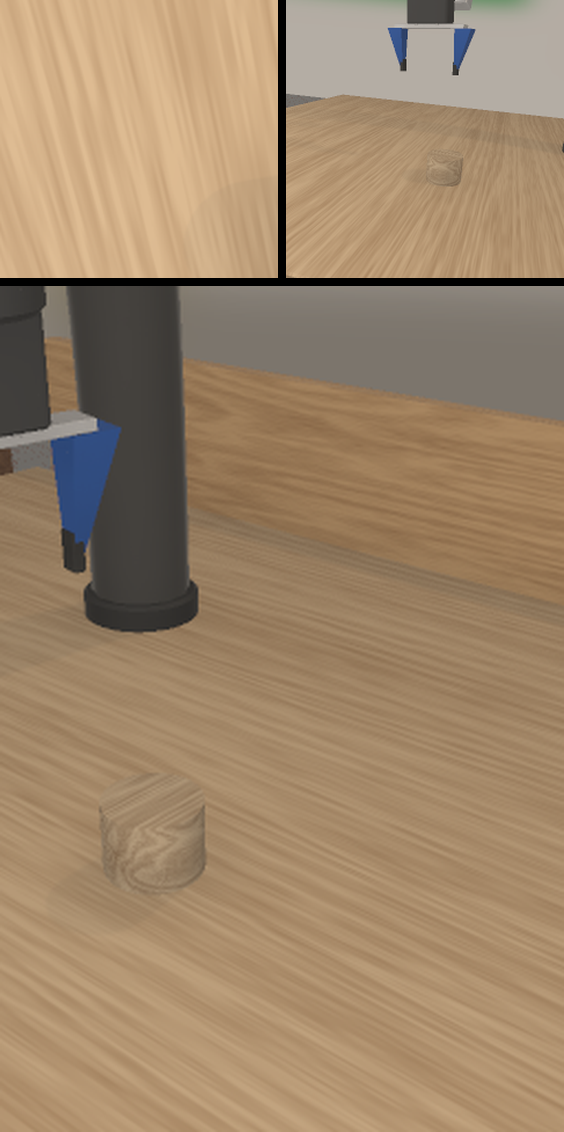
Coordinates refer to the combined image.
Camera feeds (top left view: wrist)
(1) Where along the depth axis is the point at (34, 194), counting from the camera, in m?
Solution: 0.288 m
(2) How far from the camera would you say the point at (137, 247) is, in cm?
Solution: 29.2 cm
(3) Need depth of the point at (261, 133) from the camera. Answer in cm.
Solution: 27.1 cm
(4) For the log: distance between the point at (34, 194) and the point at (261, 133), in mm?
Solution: 84 mm
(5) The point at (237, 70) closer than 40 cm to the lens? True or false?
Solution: True
